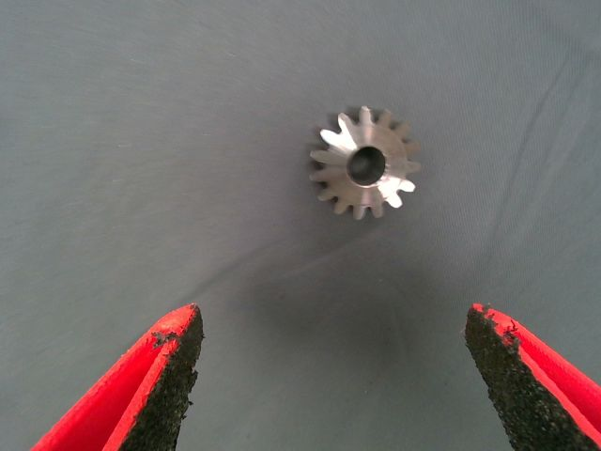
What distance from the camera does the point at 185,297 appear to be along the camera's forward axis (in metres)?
0.175

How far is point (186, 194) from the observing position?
160 mm

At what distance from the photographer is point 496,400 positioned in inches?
3.31

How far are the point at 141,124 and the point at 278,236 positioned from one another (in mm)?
75

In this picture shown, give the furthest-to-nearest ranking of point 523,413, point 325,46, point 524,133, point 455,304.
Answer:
point 455,304 > point 524,133 > point 325,46 > point 523,413

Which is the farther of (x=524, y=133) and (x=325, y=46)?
(x=524, y=133)

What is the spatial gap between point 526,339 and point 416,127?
108 mm

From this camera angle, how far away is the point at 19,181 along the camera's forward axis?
15.1 centimetres

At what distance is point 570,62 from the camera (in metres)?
0.159

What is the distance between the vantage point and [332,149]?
0.515 ft

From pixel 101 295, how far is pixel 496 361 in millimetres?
165

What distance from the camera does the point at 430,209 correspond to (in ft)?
0.568

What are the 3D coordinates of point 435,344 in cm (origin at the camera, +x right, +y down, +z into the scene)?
(7.3, 6.2, 19.9)

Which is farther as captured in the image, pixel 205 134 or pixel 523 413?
pixel 205 134

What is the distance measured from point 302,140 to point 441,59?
0.068 m

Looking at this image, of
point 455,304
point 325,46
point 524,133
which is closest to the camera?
point 325,46

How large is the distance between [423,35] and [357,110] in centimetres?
4.0

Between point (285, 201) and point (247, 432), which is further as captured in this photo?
point (247, 432)

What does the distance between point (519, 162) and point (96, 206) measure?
195mm

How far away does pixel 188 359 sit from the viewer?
0.274ft

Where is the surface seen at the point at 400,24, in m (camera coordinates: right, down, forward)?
(0.040, -0.085, 0.147)

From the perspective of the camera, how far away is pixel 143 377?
7.1 centimetres

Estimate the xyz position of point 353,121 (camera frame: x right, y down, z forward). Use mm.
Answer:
(21, -47, 155)
